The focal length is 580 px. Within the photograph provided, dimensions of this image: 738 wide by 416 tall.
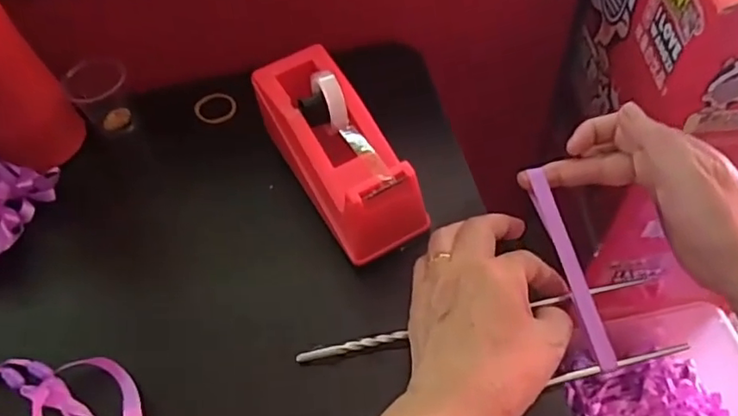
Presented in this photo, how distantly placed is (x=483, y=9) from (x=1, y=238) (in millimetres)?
460

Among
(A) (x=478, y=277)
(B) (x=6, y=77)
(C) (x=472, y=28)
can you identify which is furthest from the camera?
(C) (x=472, y=28)

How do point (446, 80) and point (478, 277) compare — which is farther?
point (446, 80)

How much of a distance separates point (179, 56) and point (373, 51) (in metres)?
0.196

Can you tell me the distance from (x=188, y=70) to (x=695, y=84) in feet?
1.437

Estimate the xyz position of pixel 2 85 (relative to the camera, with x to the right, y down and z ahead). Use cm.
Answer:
(-26.6, -8.9, 41.5)

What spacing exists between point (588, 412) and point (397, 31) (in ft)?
1.609

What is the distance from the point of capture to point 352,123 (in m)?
0.387

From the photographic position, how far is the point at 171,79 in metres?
0.561

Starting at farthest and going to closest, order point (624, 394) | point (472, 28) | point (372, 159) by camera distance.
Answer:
point (624, 394) > point (472, 28) > point (372, 159)

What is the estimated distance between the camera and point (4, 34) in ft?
1.336

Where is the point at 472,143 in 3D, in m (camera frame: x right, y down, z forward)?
(0.108, -0.067, 0.605)

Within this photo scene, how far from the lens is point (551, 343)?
310mm

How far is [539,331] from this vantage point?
1.018 ft

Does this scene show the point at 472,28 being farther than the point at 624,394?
No

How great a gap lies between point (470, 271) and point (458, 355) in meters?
0.048

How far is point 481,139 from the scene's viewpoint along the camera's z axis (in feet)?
1.977

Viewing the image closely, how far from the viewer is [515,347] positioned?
29.5 centimetres

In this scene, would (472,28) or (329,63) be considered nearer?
(329,63)

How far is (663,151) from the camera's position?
0.330m

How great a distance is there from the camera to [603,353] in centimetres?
33.5

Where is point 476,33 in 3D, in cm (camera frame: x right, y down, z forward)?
(10.7, -17.4, 57.6)

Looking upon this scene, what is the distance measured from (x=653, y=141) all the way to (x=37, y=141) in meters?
0.446
